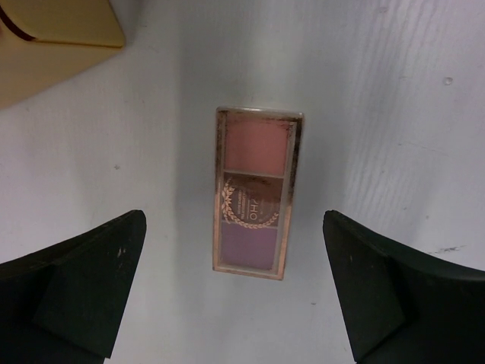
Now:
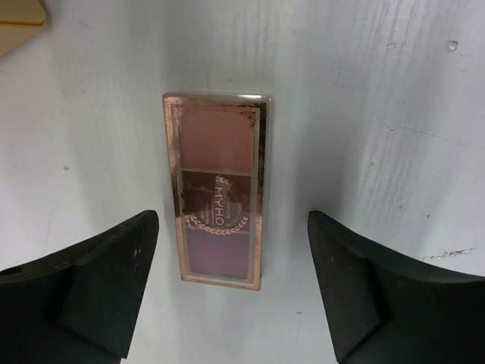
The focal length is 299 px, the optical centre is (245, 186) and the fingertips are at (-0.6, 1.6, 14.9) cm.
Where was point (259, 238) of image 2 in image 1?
[286, 233]
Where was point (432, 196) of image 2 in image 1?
[430, 199]
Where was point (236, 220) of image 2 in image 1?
[268, 215]
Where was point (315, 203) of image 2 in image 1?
[334, 204]
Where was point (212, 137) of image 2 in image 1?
[254, 144]
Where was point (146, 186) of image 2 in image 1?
[189, 184]
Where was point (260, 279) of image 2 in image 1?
[283, 270]
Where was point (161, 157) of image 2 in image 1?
[208, 159]
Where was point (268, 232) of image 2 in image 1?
[294, 228]
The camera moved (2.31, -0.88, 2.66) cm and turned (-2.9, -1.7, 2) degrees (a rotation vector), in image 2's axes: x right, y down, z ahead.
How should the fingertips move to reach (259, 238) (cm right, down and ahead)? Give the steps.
Match in image 1: (286, 233)
Lens distortion: small
Corrected for the turn = (286, 233) rotated by (2.9, 1.7, -2) degrees = (296, 216)
Parallax in x = 296 − 259 = 37 px
Pixels from centre = 296 − 245 = 51 px
Depth = (focal length × move right − pixels from centre × move ahead) ÷ parallax = (299 × 2.31 − 51 × 2.66) ÷ 37 = (690.69 − 135.66) ÷ 37 = 555.03 ÷ 37 = 15.0 cm
Right of the camera = (x − centre x) × depth ÷ focal length = (259 − 245) × 15.0 ÷ 299 = 0.7 cm
Down from the camera = (y − centre y) × depth ÷ focal length = (238 − 186) × 15.0 ÷ 299 = 2.6 cm
From the fingertips = (right, down, depth) − fingertips = (0.7, 2.6, 15.0) − (-0.6, 1.6, 14.9) = (1.3, 1.0, 0.1) cm
Between the fingers? yes
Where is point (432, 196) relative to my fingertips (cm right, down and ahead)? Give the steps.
Match in image 1: (430, 199)
Lens distortion: small
Corrected for the turn = (430, 199) rotated by (2.9, 1.7, -2) degrees = (443, 177)
Parallax in y = 177 − 196 = -19 px
Pixels from centre = 177 − 186 = -9 px
Depth = (focal length × move down − pixels from centre × move ahead) ÷ parallax = (299 × (-0.88) − (-9) × 2.66) ÷ (-19) = (-263.12 − (-23.94)) ÷ (-19) = -239.18 ÷ (-19) = 12.6 cm
Right of the camera = (x − centre x) × depth ÷ focal length = (432 − 245) × 12.6 ÷ 299 = 7.9 cm
Down from the camera = (y − centre y) × depth ÷ focal length = (196 − 186) × 12.6 ÷ 299 = 0.4 cm
From the fingertips = (right, down, depth) − fingertips = (7.9, 0.4, 12.6) − (-0.6, 1.6, 14.9) = (8.5, -1.2, -2.3) cm
Between the fingers? no
